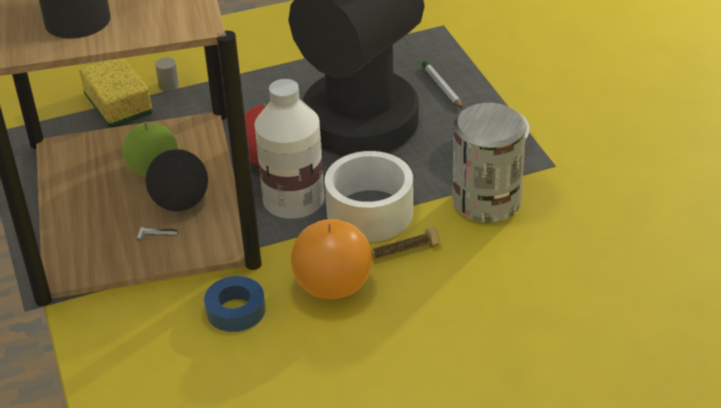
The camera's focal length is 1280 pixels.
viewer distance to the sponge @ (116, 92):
1.50 m
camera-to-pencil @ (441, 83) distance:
1.54 m
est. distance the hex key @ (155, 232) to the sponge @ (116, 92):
0.23 m
